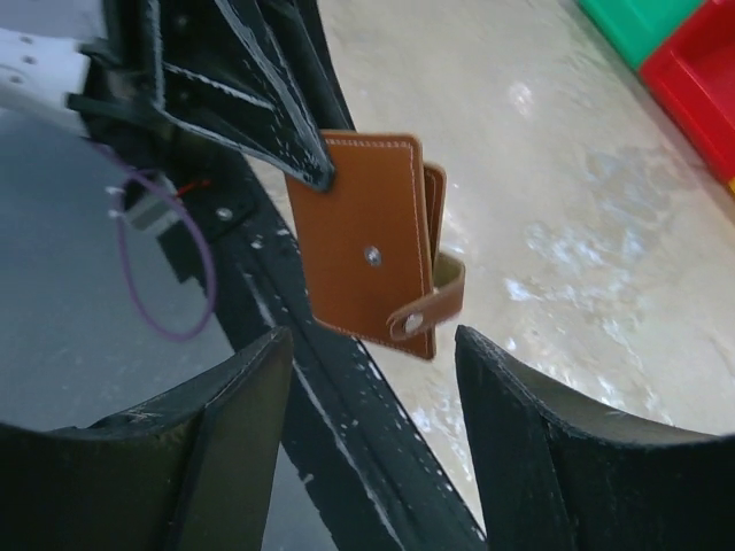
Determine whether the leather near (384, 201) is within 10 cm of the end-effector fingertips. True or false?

True

